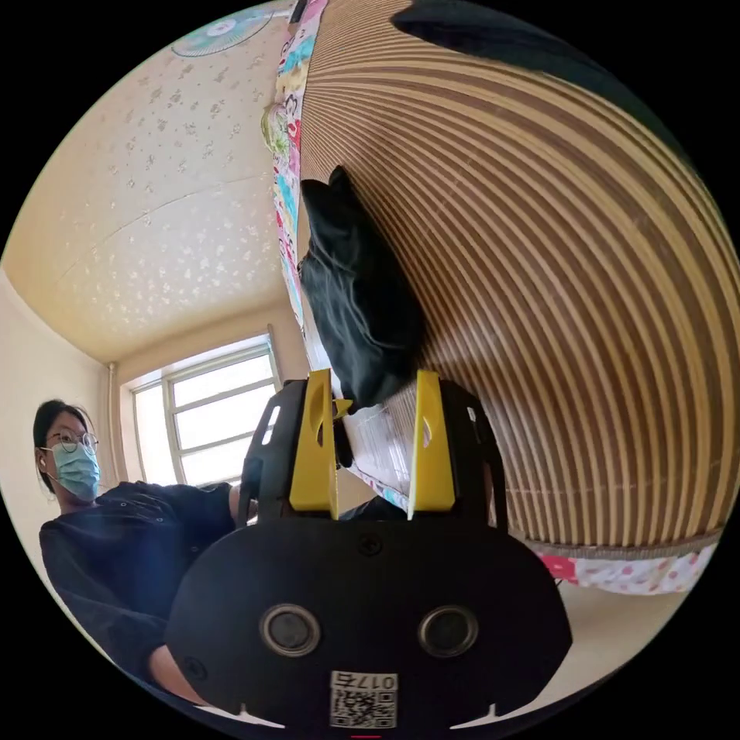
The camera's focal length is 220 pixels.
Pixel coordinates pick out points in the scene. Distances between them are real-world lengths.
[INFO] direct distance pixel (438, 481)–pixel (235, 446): 2205 mm
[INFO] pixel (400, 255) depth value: 152 mm
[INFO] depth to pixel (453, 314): 120 mm
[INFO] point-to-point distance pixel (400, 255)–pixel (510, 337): 104 mm
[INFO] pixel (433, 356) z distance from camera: 147 mm
